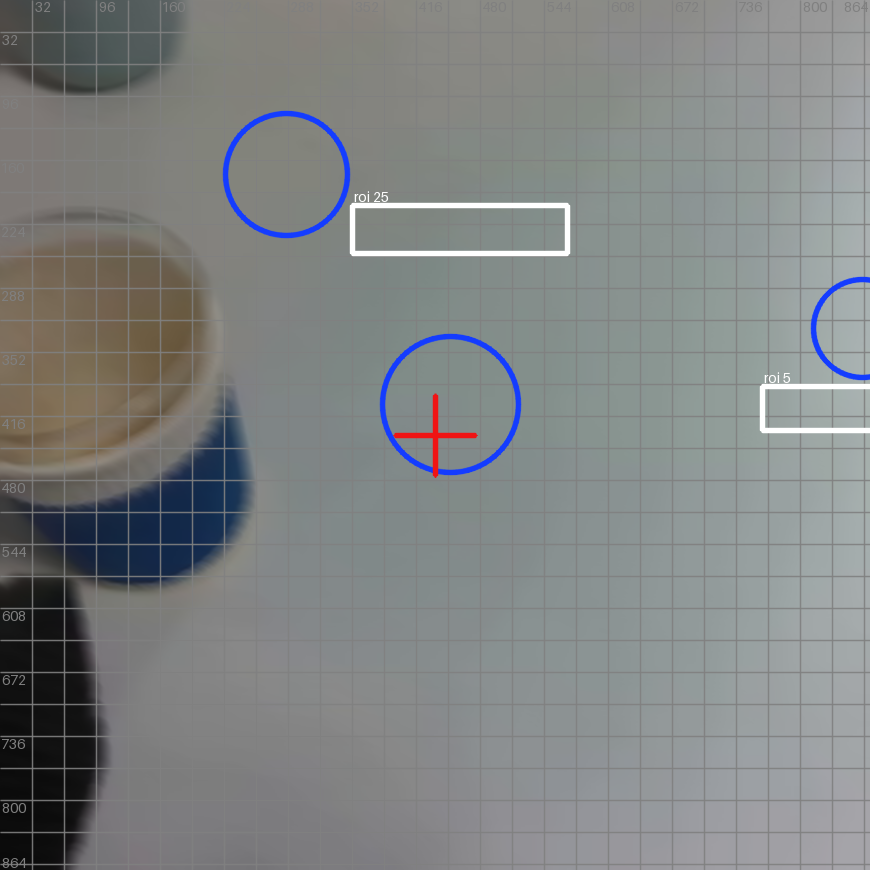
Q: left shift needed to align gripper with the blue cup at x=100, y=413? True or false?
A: True
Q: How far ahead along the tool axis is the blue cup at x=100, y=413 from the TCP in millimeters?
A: 190
